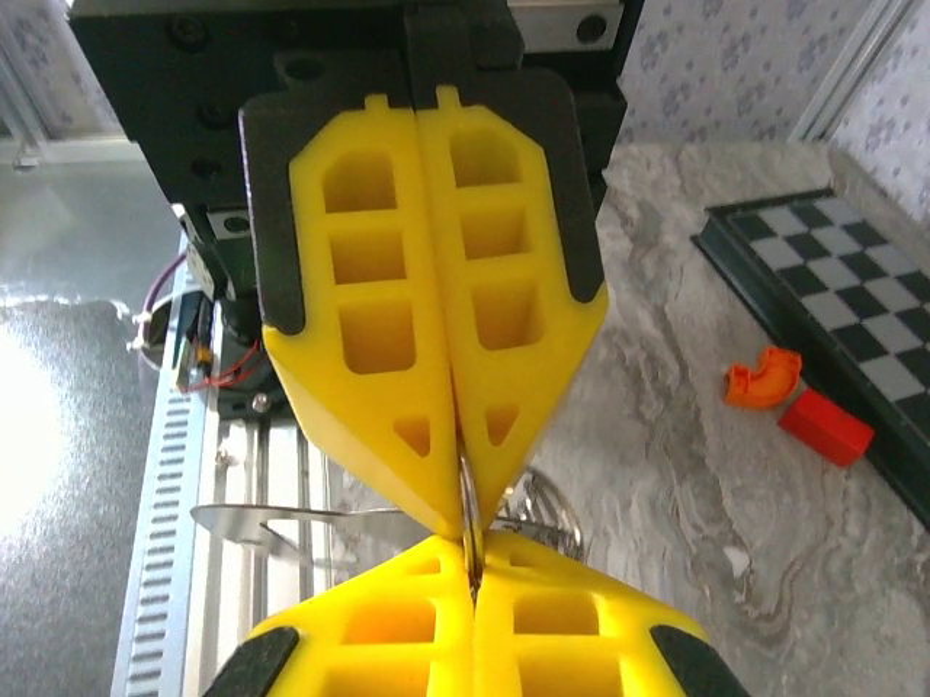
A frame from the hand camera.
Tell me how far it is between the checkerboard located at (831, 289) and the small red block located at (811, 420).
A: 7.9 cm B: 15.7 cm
B
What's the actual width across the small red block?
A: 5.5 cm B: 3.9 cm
B
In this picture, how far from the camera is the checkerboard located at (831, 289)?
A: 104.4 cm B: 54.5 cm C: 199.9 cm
B
